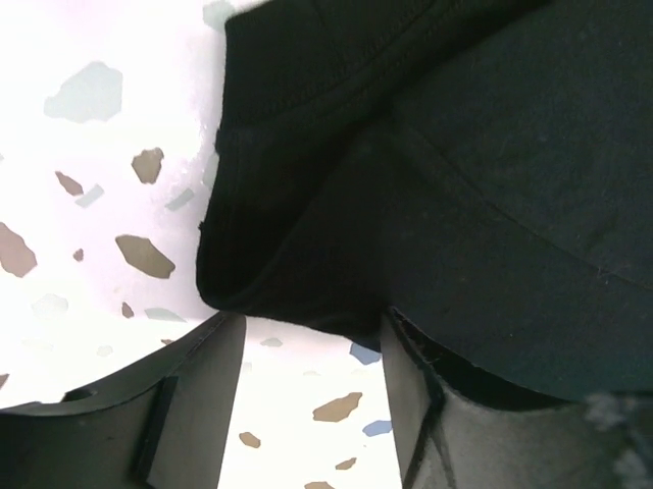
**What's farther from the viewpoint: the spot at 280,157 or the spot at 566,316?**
When the spot at 280,157 and the spot at 566,316 are compared by camera distance, the farther is the spot at 566,316.

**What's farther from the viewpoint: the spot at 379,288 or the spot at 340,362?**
When the spot at 379,288 and the spot at 340,362 are compared by camera distance, the farther is the spot at 340,362.

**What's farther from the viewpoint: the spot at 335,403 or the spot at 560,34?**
When the spot at 335,403 and the spot at 560,34 are compared by camera distance, the farther is the spot at 335,403.

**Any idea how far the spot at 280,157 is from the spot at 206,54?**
The 3D distance between the spot at 280,157 and the spot at 206,54 comes to 1.3 in.

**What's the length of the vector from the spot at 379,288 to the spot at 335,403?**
From the spot at 379,288 to the spot at 335,403 it is 2.7 in.

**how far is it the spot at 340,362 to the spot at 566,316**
Straight-line distance, the spot at 340,362 to the spot at 566,316: 3.6 in.

